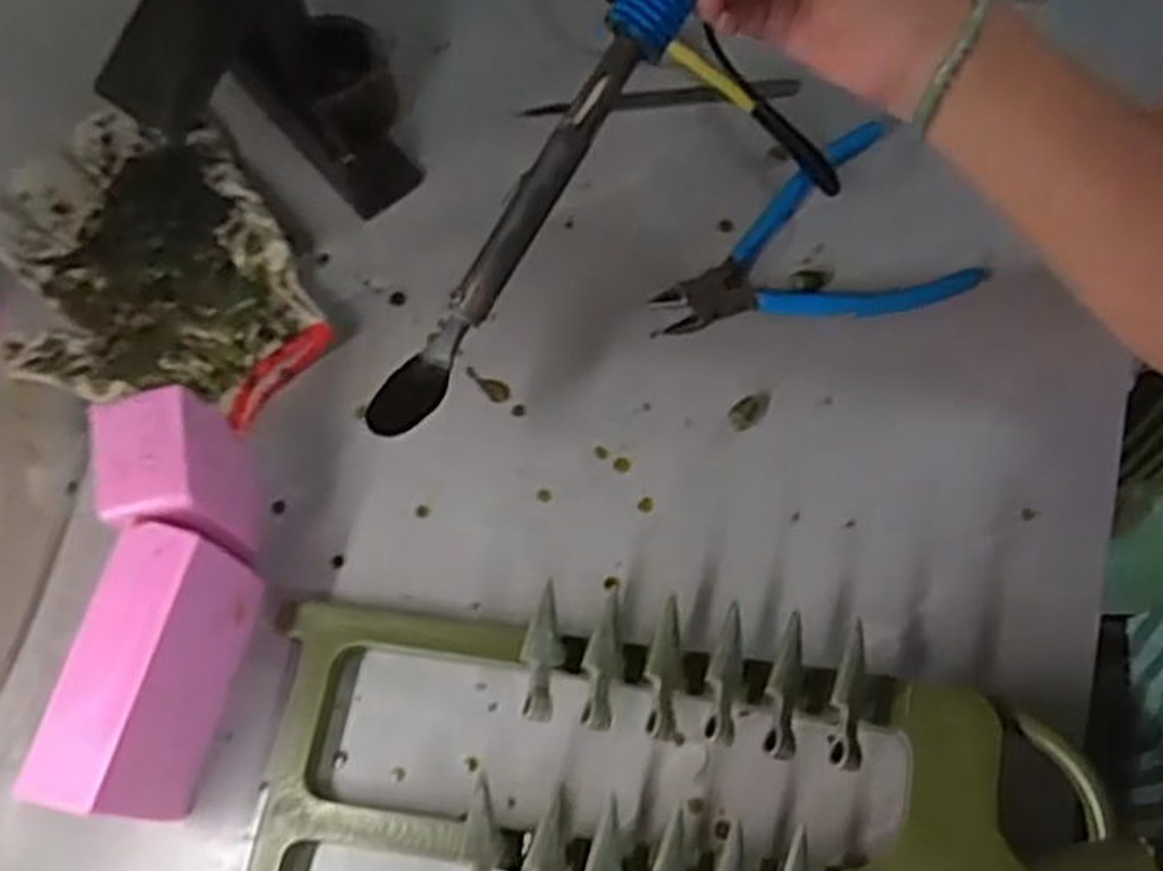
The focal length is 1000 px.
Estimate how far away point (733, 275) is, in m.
0.467
